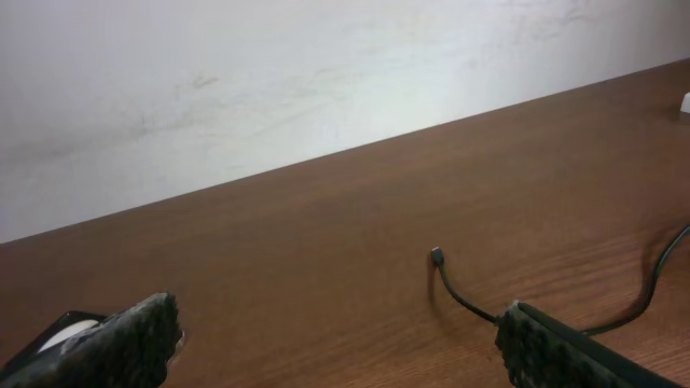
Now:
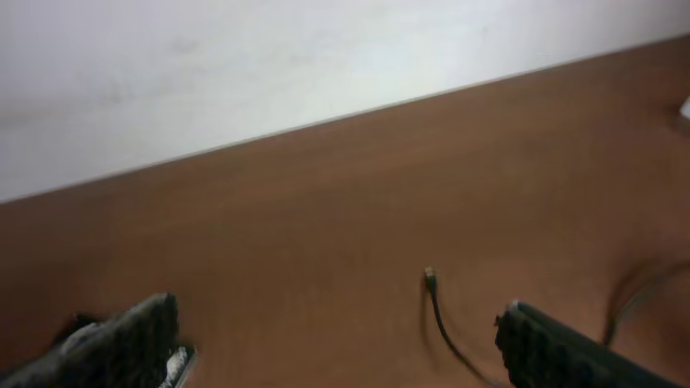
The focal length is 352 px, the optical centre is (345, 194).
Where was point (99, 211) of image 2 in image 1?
[113, 234]
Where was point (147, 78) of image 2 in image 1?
[171, 111]
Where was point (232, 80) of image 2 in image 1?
[245, 113]
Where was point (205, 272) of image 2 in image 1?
[204, 270]
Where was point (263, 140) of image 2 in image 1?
[273, 171]
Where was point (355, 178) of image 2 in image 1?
[358, 188]
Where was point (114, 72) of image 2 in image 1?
[144, 106]
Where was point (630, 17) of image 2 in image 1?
[609, 51]
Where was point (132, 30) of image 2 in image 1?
[162, 68]
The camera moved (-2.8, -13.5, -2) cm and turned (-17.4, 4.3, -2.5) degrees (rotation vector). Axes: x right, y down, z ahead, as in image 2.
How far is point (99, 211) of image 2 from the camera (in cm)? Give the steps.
In image 1: (113, 234)
Lens distortion: small
With the camera's turn undone = (113, 234) rotated by (17.4, -4.3, 2.5) degrees = (69, 114)
Shift in y = 114 - 211 = -97 px
Pixels from centre = 114 - 194 = -80 px
Depth = (focal length * move down - pixels from centre * move ahead) / shift = (352 * (-13.5) - (-80) * (-2)) / (-97) = (-4752 - 160) / (-97) = -4912 / (-97) = 50.6 cm
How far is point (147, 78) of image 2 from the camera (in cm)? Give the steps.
In image 1: (171, 111)
Lens distortion: small
With the camera's turn undone = (171, 111) rotated by (17.4, -4.3, 2.5) degrees = (116, -32)
Shift in y = -32 - 78 = -110 px
Pixels from centre = -32 - 194 = -226 px
Depth = (focal length * move down - pixels from centre * move ahead) / shift = (352 * (-13.5) - (-226) * (-2)) / (-110) = (-4752 - 452) / (-110) = -5204 / (-110) = 47.3 cm
